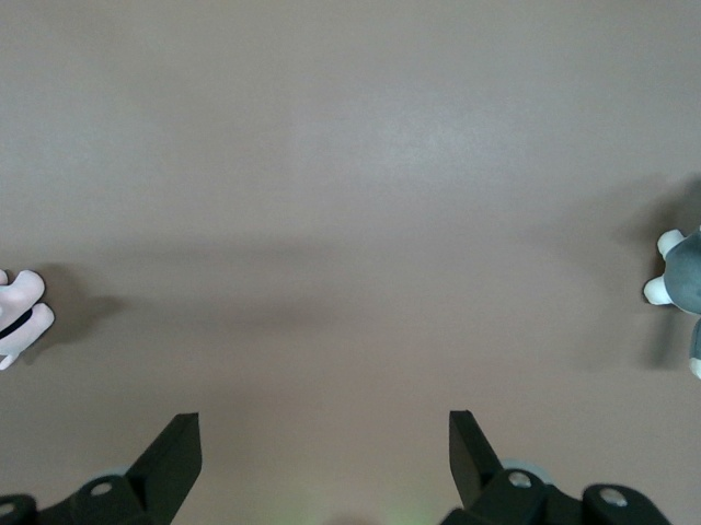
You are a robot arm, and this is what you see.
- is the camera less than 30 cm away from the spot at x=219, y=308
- nope
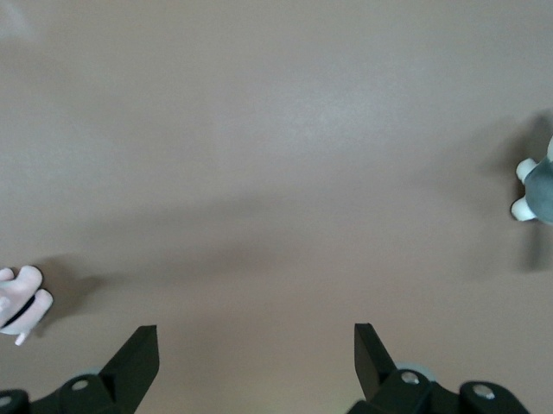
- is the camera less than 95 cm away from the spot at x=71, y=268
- yep
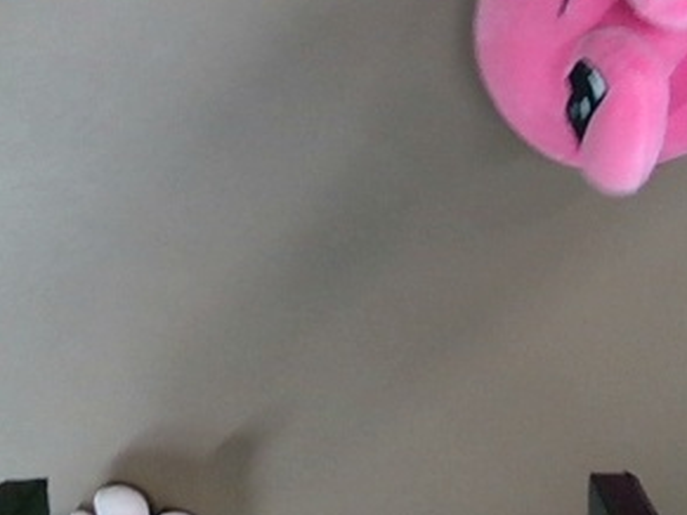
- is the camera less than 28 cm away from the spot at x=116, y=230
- nope
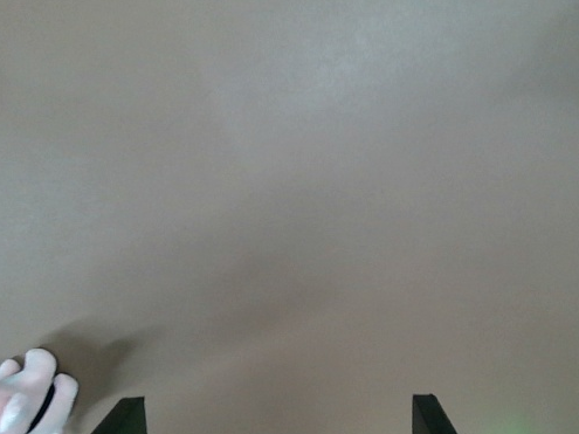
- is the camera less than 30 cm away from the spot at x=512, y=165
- nope
